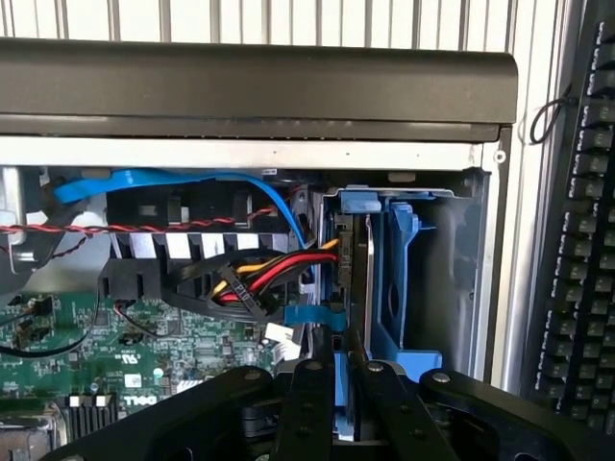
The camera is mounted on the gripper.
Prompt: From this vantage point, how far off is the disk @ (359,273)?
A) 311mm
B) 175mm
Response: B

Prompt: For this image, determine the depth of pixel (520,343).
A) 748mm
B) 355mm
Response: B

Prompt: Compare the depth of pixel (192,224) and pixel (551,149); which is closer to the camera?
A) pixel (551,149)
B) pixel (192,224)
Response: B

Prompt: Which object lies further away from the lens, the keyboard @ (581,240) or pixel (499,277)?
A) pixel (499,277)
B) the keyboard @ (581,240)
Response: B

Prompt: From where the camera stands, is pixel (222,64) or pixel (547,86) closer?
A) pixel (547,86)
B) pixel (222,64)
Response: B

